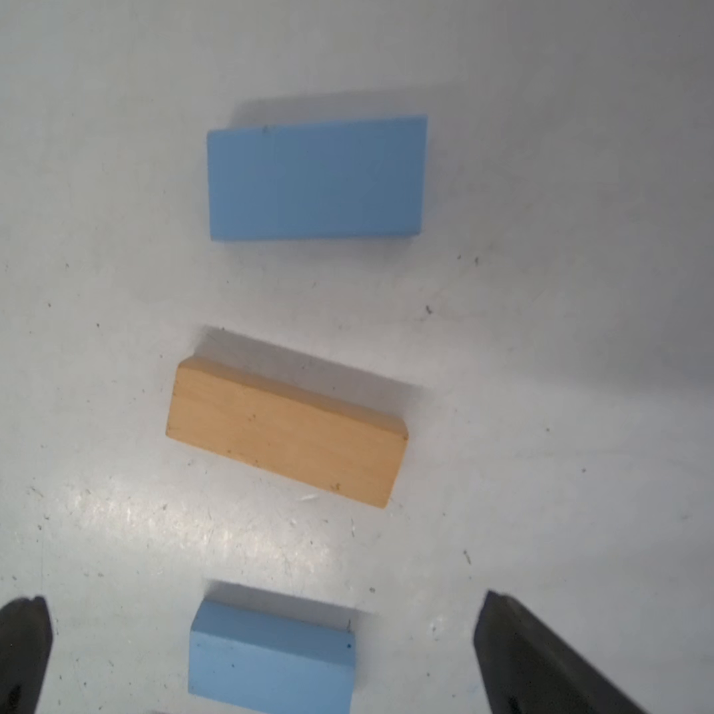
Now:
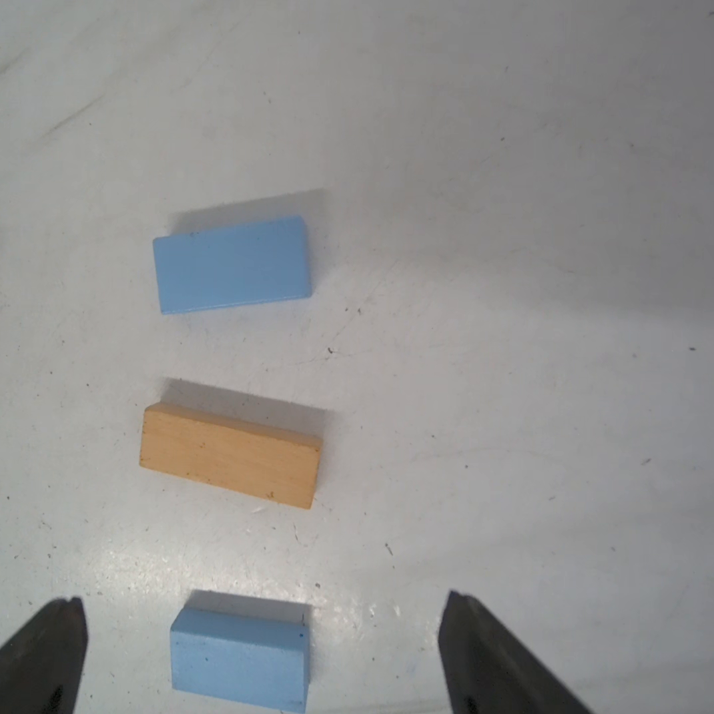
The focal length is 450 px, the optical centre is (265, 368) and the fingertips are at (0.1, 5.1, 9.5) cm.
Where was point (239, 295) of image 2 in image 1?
[325, 223]
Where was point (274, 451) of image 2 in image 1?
[347, 434]
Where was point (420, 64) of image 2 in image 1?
out of view
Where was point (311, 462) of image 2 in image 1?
[394, 451]
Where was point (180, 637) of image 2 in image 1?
[202, 638]
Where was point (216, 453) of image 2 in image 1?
[270, 429]
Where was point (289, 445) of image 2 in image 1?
[368, 428]
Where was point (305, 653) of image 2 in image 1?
[350, 665]
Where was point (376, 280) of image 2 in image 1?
[506, 221]
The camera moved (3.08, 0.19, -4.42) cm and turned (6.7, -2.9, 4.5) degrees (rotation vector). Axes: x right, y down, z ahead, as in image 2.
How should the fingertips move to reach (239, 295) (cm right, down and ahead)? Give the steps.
In image 1: (325, 223)
Lens distortion: small
With the camera's turn undone = (325, 223) rotated by (-6.7, 2.9, -4.5) degrees = (337, 273)
Shift in x = 337 - 239 = 98 px
Pixels from centre = 337 - 265 = 72 px
Depth = (focal length * move right - pixels from centre * move ahead) / shift = (450 * 3.08 - 72 * (-4.42)) / 98 = (1386 - (-318.24)) / 98 = 1704.24 / 98 = 17.4 cm
Right of the camera ~ -1.0 cm
Down from the camera ~ -2.6 cm
From the fingertips = (right, down, depth) - fingertips = (-1.0, -2.6, 17.4) - (0.1, 5.1, 9.5) = (-1.1, -7.7, 7.9) cm
Between the fingers? no
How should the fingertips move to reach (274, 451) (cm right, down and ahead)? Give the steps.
In image 1: (347, 434)
Lens distortion: small
With the camera's turn undone = (347, 434) rotated by (-6.7, 2.9, -4.5) degrees = (380, 482)
Shift in x = 380 - 274 = 106 px
Pixels from centre = 380 - 265 = 115 px
Depth = (focal length * move right - pixels from centre * move ahead) / shift = (450 * 3.08 - 115 * (-4.42)) / 106 = (1386 - (-508.3)) / 106 = 1894.3 / 106 = 17.9 cm
Right of the camera ~ 0.4 cm
Down from the camera ~ 3.1 cm
From the fingertips = (right, down, depth) - fingertips = (0.4, 3.1, 17.9) - (0.1, 5.1, 9.5) = (0.3, -2.0, 8.4) cm
Between the fingers? no
